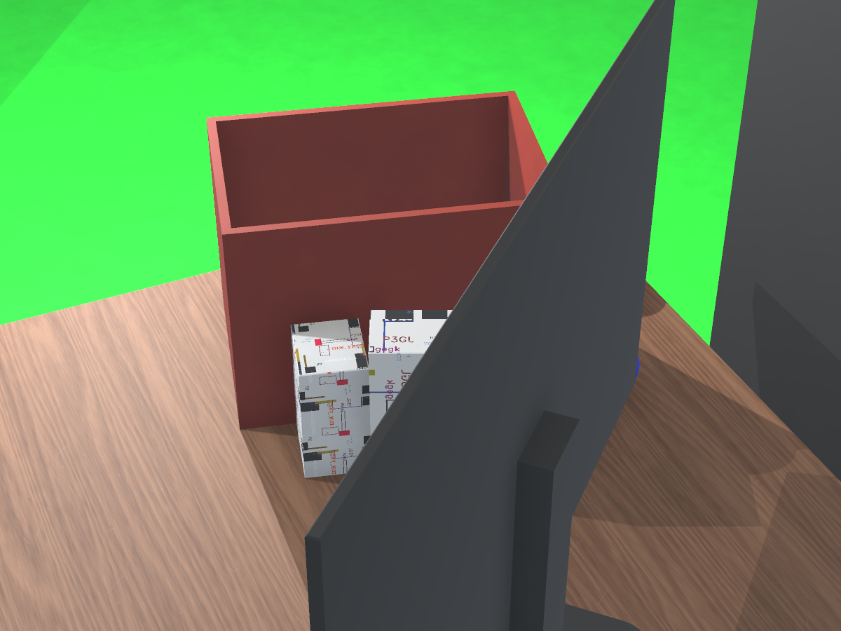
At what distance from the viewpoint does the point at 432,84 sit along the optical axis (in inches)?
129.49

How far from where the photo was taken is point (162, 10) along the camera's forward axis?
11.684ft

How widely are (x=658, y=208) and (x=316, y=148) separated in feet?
4.85

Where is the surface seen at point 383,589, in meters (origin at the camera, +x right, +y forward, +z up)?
(-0.019, 0.822, -0.142)

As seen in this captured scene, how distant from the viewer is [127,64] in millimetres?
3357

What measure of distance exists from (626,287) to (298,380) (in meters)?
0.30

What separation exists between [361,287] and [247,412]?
170 mm

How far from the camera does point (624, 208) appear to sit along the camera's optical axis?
1179 mm

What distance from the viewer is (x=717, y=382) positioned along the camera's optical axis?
1538 mm

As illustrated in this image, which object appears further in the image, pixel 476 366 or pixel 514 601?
pixel 514 601

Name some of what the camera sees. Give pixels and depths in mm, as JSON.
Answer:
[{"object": "box", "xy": [330, 395], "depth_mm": 1376}]

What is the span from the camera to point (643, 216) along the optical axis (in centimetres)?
125.6

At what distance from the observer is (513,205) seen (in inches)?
54.56

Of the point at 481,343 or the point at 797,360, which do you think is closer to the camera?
the point at 481,343

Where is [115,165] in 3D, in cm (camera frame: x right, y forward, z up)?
(-58.2, 303.8, 28.8)

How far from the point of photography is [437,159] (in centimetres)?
157.1

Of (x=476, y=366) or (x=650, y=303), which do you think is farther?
(x=650, y=303)

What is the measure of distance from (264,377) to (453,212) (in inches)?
9.33
